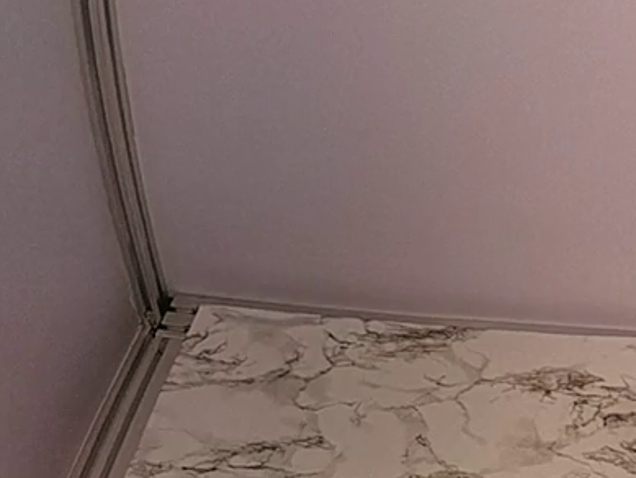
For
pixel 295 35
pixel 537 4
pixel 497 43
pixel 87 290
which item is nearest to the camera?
pixel 537 4

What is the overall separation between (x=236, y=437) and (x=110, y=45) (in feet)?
1.258

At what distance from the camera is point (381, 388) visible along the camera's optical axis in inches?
19.88

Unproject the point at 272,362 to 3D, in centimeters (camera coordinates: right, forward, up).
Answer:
(-4.7, 53.7, -12.1)

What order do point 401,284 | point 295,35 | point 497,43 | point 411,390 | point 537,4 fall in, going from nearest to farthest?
1. point 537,4
2. point 497,43
3. point 295,35
4. point 411,390
5. point 401,284

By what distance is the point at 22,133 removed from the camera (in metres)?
0.420

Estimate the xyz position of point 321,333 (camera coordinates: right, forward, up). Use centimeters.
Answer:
(0.3, 57.0, -9.7)

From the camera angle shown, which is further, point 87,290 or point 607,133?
point 87,290

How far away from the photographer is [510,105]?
0.458 meters

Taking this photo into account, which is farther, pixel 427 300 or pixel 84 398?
pixel 427 300

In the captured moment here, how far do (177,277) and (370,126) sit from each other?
29.4 centimetres

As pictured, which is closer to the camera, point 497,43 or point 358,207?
point 497,43

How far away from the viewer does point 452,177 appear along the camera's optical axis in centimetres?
50.8

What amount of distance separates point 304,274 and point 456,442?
245mm

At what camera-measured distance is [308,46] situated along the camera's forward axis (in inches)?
18.36

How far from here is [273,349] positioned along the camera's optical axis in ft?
1.811

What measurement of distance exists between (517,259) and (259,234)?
27.1 centimetres

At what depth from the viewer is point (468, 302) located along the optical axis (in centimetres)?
58.1

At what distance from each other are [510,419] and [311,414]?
0.183m

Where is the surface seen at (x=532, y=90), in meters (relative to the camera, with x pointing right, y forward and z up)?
(0.184, 0.447, 0.132)

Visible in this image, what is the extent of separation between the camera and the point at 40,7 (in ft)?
1.363

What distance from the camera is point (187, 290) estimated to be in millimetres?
644

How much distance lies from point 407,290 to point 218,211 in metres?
0.219
